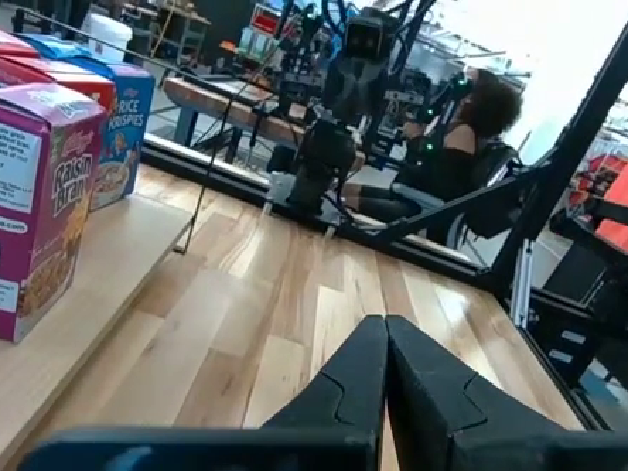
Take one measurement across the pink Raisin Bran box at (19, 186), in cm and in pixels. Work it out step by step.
True size ≈ 13.3 cm
Endpoints: (5, 339), (29, 85)
Size in pixels = sqrt((29 - 5)^2 + (339 - 85)^2) = 255 px
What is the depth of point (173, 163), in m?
0.72
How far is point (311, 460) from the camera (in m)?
0.04
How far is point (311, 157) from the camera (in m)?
0.71
